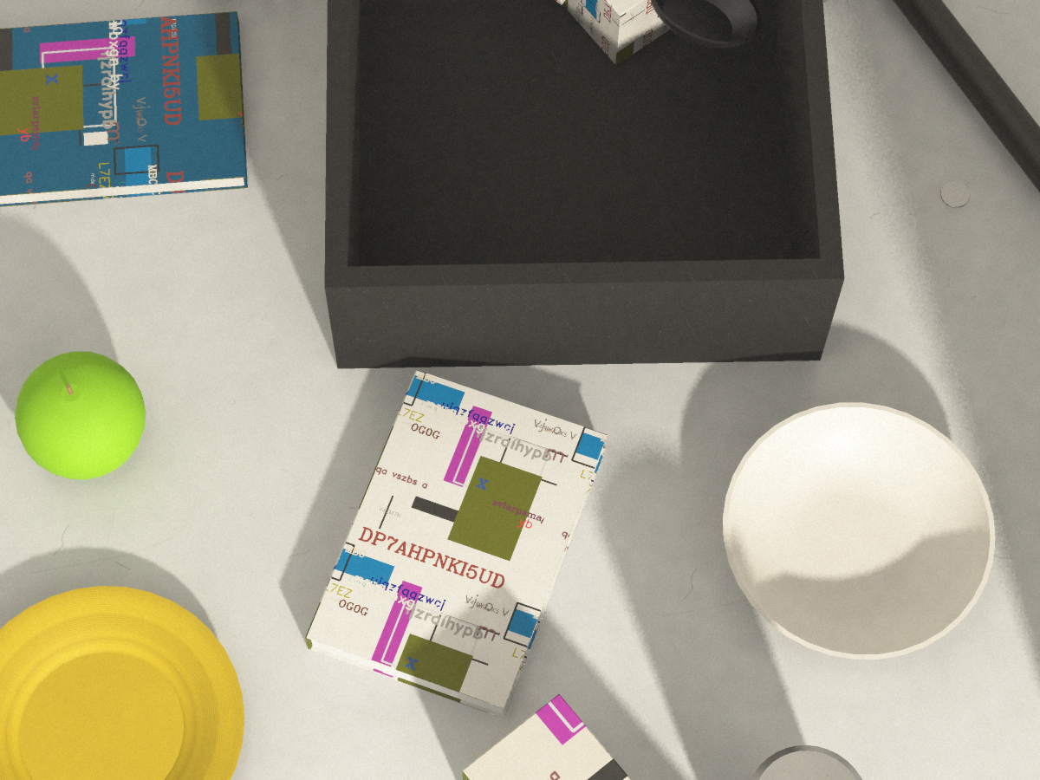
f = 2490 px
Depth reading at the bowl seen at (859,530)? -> 1.50 meters
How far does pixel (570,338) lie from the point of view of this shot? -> 1.51 meters
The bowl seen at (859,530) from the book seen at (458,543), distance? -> 0.24 meters
